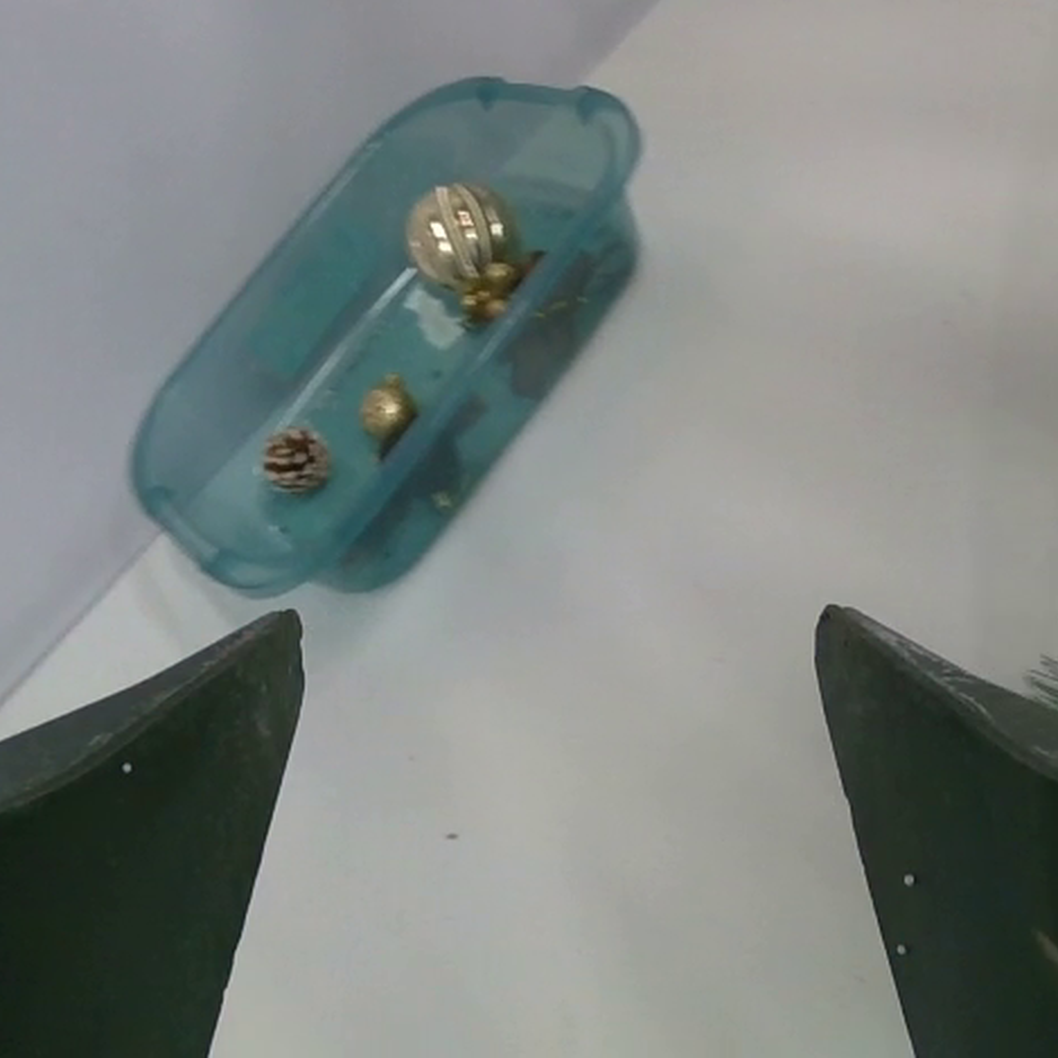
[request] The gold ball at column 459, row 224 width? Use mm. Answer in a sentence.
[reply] Side to side, the width of the gold ball at column 459, row 224 is about 71 mm.
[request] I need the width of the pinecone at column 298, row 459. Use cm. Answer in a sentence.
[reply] From the image, the width of the pinecone at column 298, row 459 is estimated at 4.2 cm.
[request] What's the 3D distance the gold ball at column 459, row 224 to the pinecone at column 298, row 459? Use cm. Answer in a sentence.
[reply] Going straight from the gold ball at column 459, row 224 to the pinecone at column 298, row 459 covers 18.5 cm.
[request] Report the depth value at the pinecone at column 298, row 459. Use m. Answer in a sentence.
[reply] The pinecone at column 298, row 459 has a depth from the camera of 0.578 m.
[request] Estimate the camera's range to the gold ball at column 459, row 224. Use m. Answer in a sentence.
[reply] Relative to the camera, the gold ball at column 459, row 224 sits at a depth of 0.568 m.
